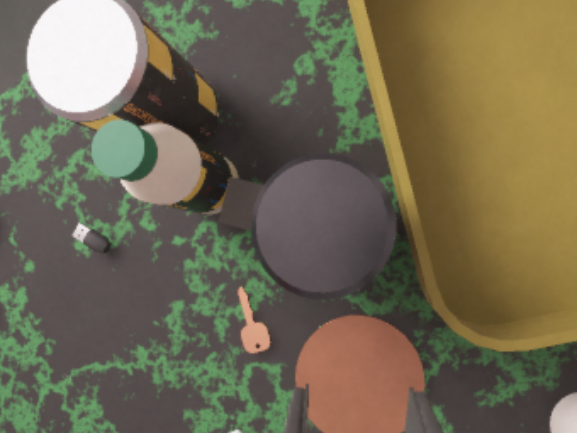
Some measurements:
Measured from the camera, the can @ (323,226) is 207 mm away.
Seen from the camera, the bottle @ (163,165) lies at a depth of 243 mm.
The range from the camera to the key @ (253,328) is 319 mm.
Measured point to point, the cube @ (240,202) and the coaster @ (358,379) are 154 mm apart.
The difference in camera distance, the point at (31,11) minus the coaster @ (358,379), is 1125 mm.
